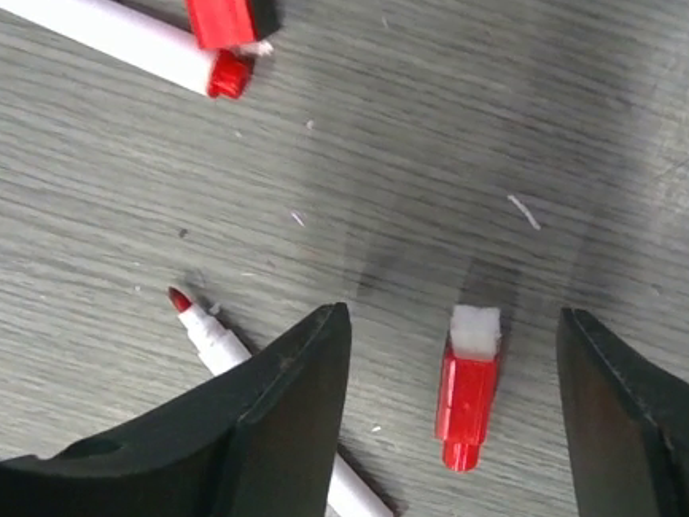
The uncapped pen located at x=214, y=338 is how far from the camera? The depth is 16.6 cm.
From the camera's point of view, is the red cap located at x=467, y=392 more than 30 cm away? True or false? false
Camera-to-spot at pixel x=67, y=190 range? 16.4 cm, roughly.
What's the range from the camera to the spot at pixel x=83, y=137? About 15.6 cm.
